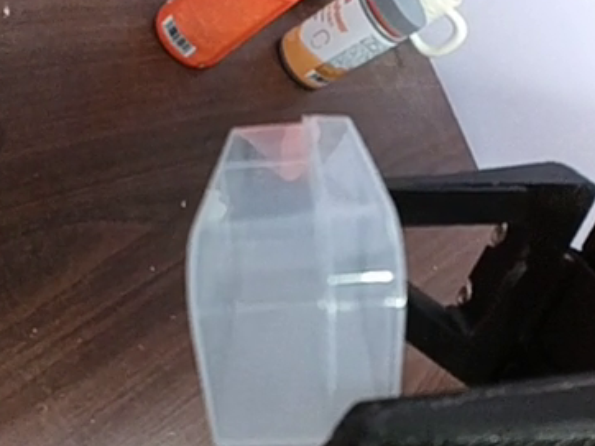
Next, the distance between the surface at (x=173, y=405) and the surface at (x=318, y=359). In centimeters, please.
About 23.2 centimeters
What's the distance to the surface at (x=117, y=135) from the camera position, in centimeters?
About 29.5 centimeters
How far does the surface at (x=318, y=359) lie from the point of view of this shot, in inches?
About 2.3 inches
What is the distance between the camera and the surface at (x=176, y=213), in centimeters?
About 30.9 centimeters
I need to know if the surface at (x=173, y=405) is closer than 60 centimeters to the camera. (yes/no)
Yes
